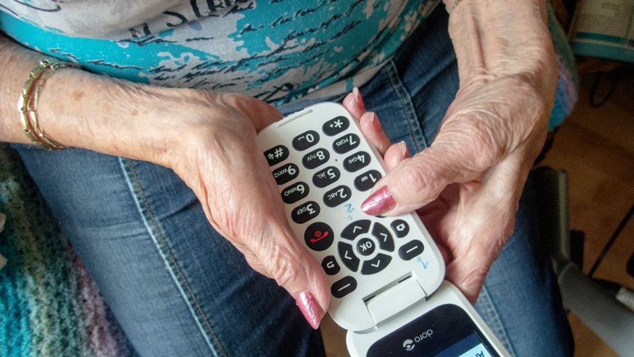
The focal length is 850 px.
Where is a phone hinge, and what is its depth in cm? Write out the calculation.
Pixel: (395, 298)
Edge pixels: (370, 313), (419, 284)
Size in pixels = sqrt((419 - 370)**2 + (313 - 284)**2) = 57 px
Physical size ~ 3.3 cm
Distance = focal length * physical size / size in pixels = 850 * 3.3 / 57 = 49.2 cm
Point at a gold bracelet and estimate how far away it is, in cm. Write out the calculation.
Pixel: (33, 102)
Edge pixels: (33, 142), (43, 59)
Size in pixels = sqrt((43 - 33)**2 + (142 - 59)**2) = 84 px
Physical size ~ 5.3 cm
Distance = focal length * physical size / size in pixels = 850 * 5.3 / 84 = 53.6 cm
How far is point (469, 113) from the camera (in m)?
0.505
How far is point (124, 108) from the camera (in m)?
0.514
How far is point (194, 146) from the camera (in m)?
0.469
